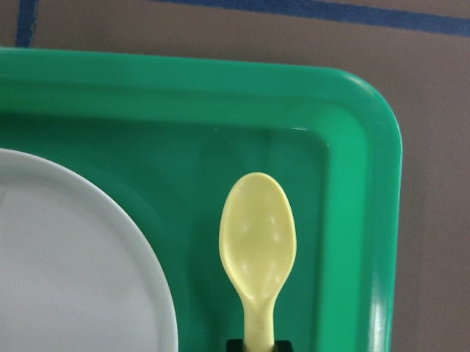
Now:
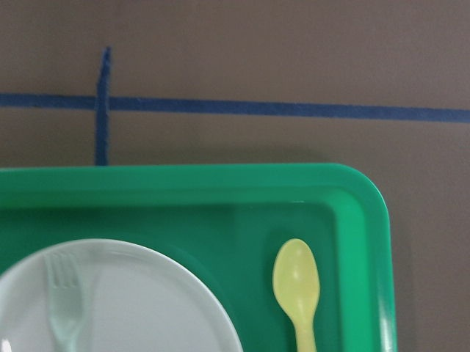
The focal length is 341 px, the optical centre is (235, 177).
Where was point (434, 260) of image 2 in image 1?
[454, 224]
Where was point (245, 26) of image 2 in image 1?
out of view
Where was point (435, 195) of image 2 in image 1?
[466, 138]
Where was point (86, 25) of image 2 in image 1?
out of view
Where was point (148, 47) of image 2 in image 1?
out of view
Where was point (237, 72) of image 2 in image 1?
out of view
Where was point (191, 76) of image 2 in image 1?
out of view
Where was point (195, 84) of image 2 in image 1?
out of view
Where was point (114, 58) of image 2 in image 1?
out of view
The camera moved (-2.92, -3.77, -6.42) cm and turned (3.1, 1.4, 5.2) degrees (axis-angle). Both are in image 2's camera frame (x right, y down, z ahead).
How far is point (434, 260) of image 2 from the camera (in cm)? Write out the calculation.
Same point in image 1: (454, 224)
Lens distortion: small
Without the rotation = (454, 224) rotated by (-3.1, -1.4, -5.2) degrees = (448, 222)
Parallax in y = 222 - 260 = -38 px
Pixels from centre = 222 - 177 = 45 px
Depth = (focal length · move down - pixels from centre · move ahead) / parallax = (341 · (-3.77) - 45 · (-6.42)) / (-38) = (-1285.57 - (-288.9)) / (-38) = -996.67 / (-38) = 26.2 cm
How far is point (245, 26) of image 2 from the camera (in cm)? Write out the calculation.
Same point in image 1: out of view, so can't triangulate
Estimated depth ≈ 26.1 cm
